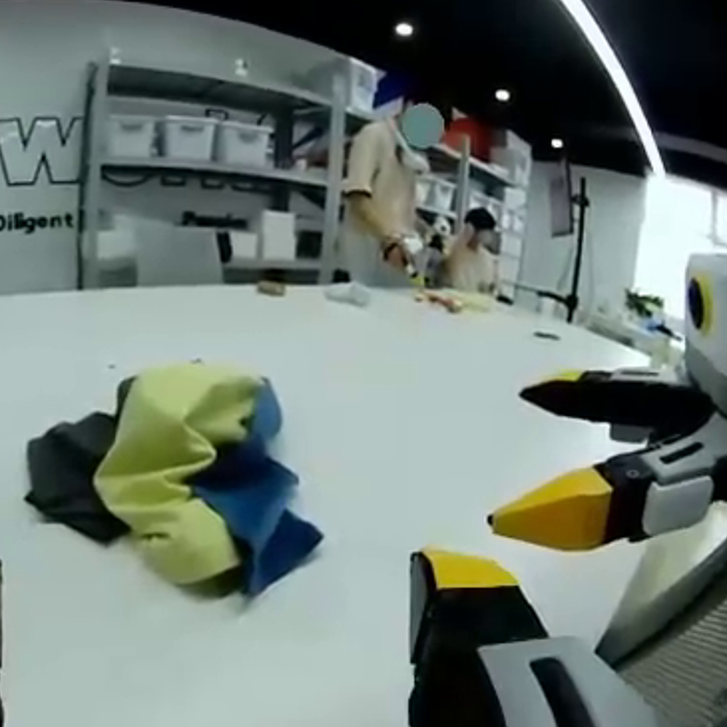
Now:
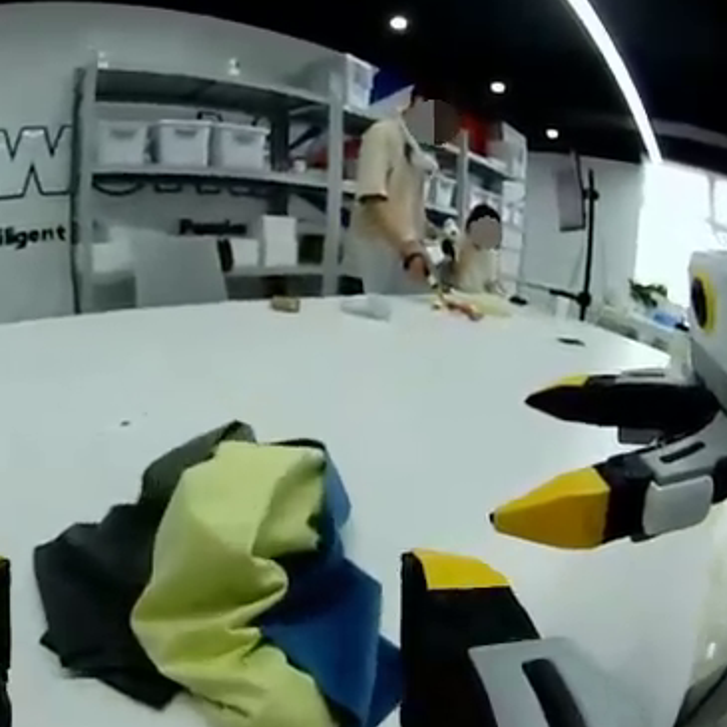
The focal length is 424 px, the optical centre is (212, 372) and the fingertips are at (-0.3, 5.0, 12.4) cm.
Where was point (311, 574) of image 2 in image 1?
[236, 456]
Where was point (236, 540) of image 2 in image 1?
[172, 412]
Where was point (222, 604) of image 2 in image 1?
[161, 465]
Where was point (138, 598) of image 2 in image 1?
[100, 463]
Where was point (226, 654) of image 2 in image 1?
[161, 503]
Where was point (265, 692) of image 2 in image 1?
[184, 520]
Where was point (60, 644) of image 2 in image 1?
[39, 498]
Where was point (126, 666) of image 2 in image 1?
[85, 512]
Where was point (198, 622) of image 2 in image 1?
[142, 476]
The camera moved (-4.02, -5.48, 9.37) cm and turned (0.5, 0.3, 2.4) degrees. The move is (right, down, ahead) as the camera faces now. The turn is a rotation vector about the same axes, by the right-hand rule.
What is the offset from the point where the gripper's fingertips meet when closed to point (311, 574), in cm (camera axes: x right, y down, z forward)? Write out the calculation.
In image 1: (236, 456)
Lens distortion: too large to triangulate
Depth ≈ 22.5 cm
Right of the camera ≈ 5.9 cm
Down from the camera ≈ 12.0 cm
Offset = (right, down, depth) - fingertips = (5.9, 12.0, 22.5) - (-0.3, 5.0, 12.4) = (6.2, 7.0, 10.1) cm
Would closing now pinch that exact spot? no
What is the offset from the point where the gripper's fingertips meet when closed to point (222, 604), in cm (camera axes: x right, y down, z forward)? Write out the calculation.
In image 1: (161, 465)
Lens distortion: too large to triangulate
Depth ≈ 20.6 cm
Right of the camera ≈ 0.5 cm
Down from the camera ≈ 12.7 cm
Offset = (right, down, depth) - fingertips = (0.5, 12.7, 20.6) - (-0.3, 5.0, 12.4) = (0.8, 7.7, 8.2) cm
Would closing now pinch that exact spot? no
